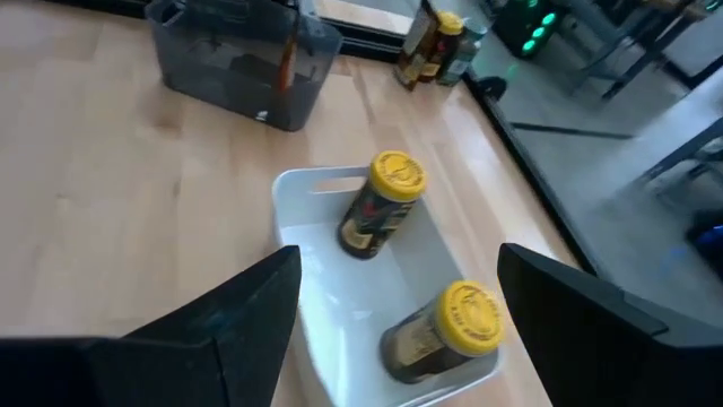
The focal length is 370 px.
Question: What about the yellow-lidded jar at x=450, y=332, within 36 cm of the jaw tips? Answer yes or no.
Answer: yes

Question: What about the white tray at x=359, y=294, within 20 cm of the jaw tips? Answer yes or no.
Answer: no

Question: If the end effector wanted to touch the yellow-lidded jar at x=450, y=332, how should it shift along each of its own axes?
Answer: right 4.8 cm, down 10.7 cm and forward 9.5 cm

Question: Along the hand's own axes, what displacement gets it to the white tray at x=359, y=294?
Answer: left 1.1 cm, down 15.0 cm and forward 19.9 cm

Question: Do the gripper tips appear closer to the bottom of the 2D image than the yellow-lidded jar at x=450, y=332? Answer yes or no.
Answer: no

